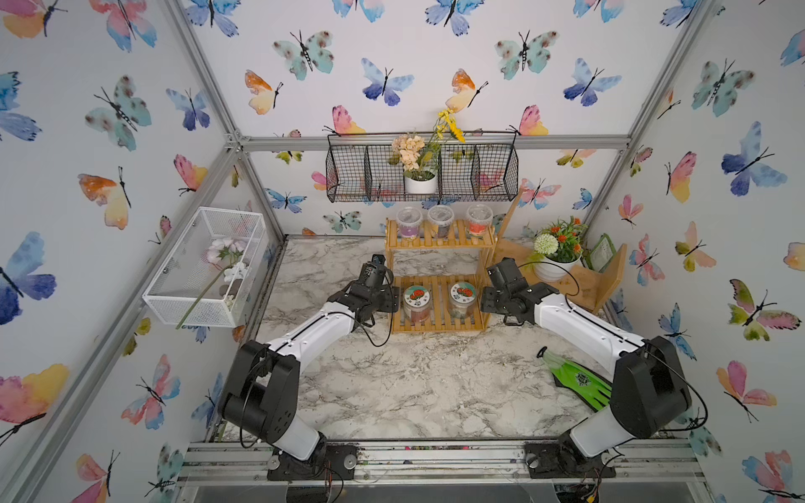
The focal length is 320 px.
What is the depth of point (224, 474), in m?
0.744
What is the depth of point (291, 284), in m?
1.093
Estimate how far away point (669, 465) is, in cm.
74.9
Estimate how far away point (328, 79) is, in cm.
83.6
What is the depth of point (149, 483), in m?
0.658
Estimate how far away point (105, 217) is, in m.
0.593
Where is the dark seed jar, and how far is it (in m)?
(442, 215), 0.816 m
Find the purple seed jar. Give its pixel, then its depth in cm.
(408, 219), 80.5 cm
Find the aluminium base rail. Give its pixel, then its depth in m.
(670, 468), 0.747 m
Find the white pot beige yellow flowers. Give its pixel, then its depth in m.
(418, 155), 0.838 m
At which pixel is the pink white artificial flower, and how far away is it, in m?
(222, 252), 0.756 m
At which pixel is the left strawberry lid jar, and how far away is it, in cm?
(416, 299), 92.5 cm
